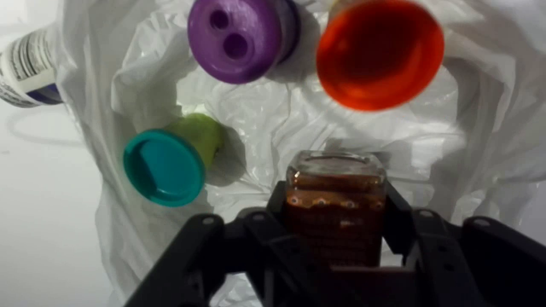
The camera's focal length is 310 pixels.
<question>Which of the teal-lidded green tub near (170, 166) and the red-orange-lidded tub near (377, 60) is the camera farther from?</question>
<answer>the teal-lidded green tub</answer>
<question>Depth of the surface at (498, 120) minus depth of the surface at (328, 224)?</question>
<answer>approximately 23 millimetres</answer>
<question>What distance separates the purple tub near (254, 40) from the camera?</question>
<answer>approximately 139 millimetres</answer>
<question>How far away from the viewer does the surface at (107, 45) sit?</question>
<answer>approximately 173 millimetres</answer>
